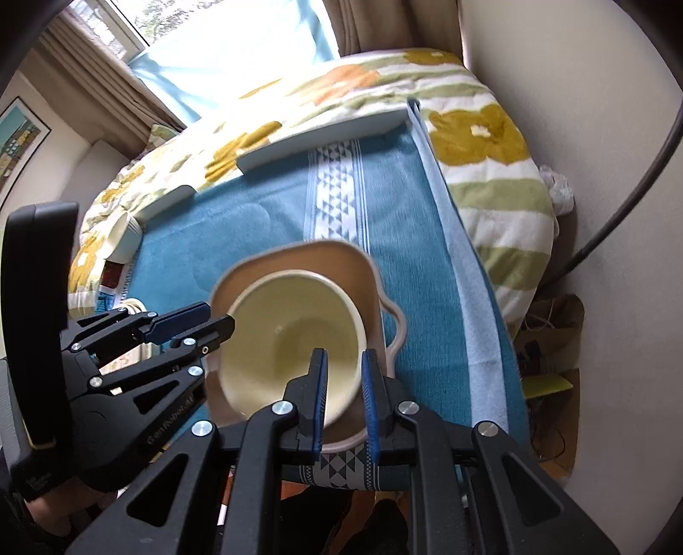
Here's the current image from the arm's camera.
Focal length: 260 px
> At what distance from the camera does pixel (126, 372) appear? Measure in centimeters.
7.1
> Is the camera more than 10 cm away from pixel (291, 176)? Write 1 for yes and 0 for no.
1
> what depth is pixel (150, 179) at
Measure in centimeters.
88.6
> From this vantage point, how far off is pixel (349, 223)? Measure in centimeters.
26.4
